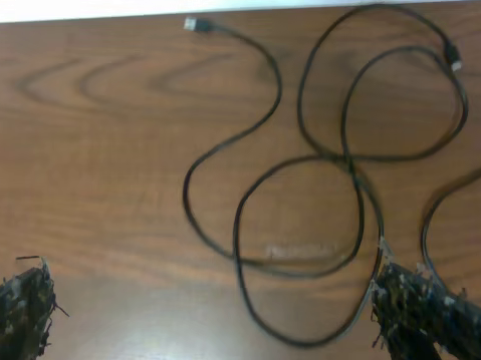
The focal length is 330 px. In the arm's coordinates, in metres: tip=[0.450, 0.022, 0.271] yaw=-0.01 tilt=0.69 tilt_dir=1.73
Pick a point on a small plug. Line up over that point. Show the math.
Small plug: at (195, 24)
Spot straight below the gripper: (241, 271)
Offset right in the image: about -0.049 m
Offset up in the image: about 0.303 m
Image right, in the arm's axes = (cos(yaw), sin(yaw)) = (cos(-0.01), sin(-0.01)) = (1.000, -0.010)
Image up, in the arm's axes = (-sin(yaw), cos(yaw)) = (0.010, 1.000)
Move = offset right * image right + offset up * image up = -0.049 * (1.000, -0.010) + 0.303 * (0.010, 1.000) = (-0.046, 0.303) m
Goal = tip + move = (0.450, 0.022) + (-0.046, 0.303) = (0.404, 0.325) m
Length of the move = sqrt((-0.046)^2 + 0.303^2) = 0.306 m
Lined up before moving (within 0.02 m)? 0.306 >= 0.02, so no
